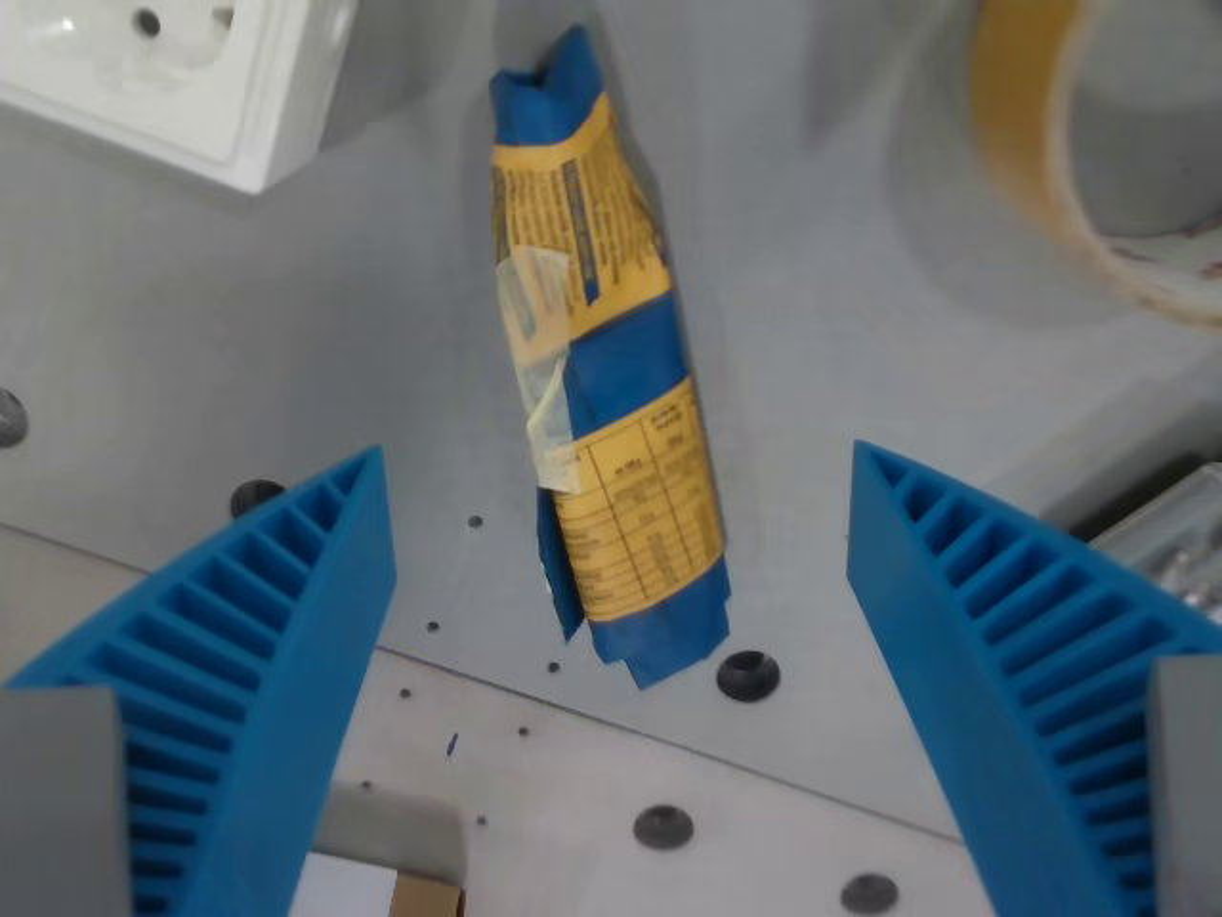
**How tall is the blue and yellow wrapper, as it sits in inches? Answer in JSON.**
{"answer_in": 1.4}

